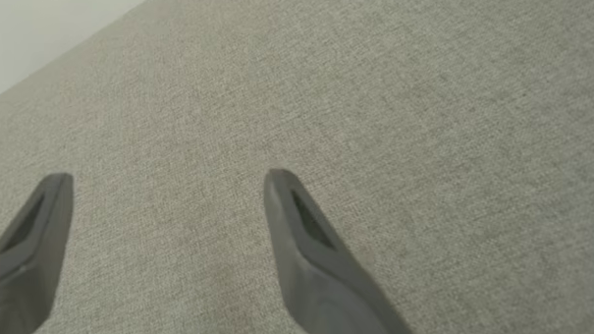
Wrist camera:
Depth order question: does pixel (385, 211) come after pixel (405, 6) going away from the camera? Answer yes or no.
no

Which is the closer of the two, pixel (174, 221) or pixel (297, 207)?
pixel (297, 207)

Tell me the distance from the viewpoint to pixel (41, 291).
7.8 cm

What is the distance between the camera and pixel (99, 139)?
24.7 cm

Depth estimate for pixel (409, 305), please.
15.0 cm

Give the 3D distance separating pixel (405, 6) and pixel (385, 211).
10.0 cm

